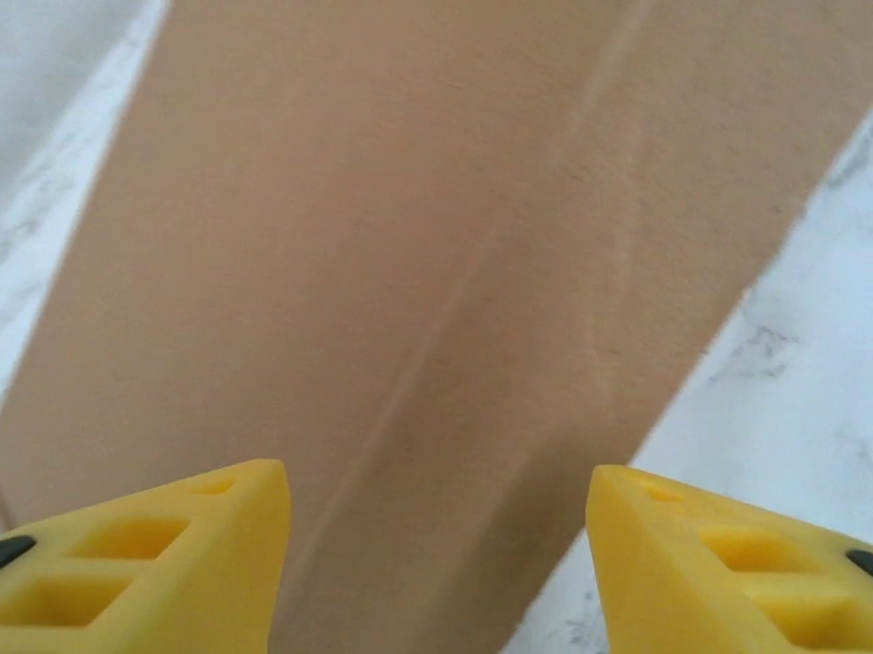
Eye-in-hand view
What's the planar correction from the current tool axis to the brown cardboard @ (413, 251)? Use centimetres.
left by 0.7, up by 2.3
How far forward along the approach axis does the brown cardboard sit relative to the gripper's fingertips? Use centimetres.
5.6
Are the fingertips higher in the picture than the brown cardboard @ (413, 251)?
no
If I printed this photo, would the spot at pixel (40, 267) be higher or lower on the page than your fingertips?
higher
